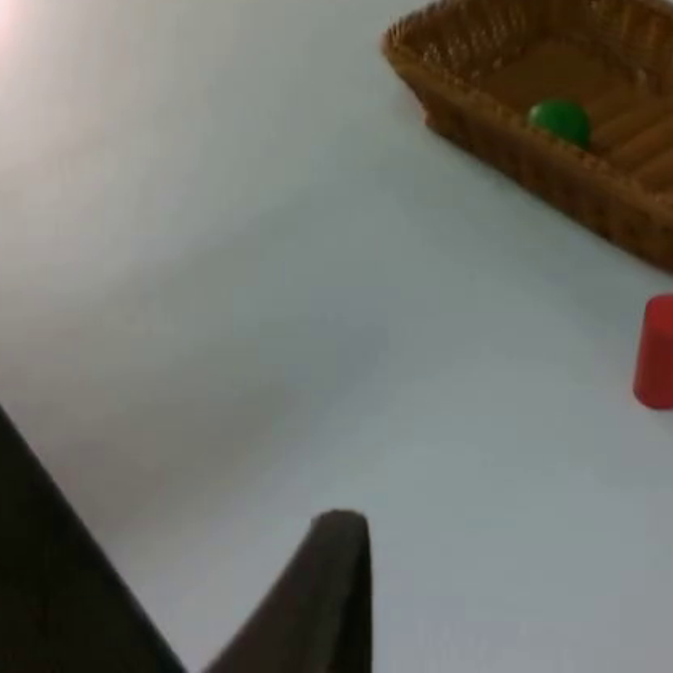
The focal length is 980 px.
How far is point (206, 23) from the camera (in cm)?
82.7
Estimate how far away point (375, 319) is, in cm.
56.7
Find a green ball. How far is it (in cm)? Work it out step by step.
Pixel: (559, 116)
Endpoints: (534, 106), (589, 129)
Span in pixels = sqrt((589 - 534)**2 + (129 - 106)**2) = 60 px
Physical span ~ 3.8 cm
Depth = focal length * physical span / span in pixels = 980 * 3.8 / 60 = 62.1 cm
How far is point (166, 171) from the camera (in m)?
0.68
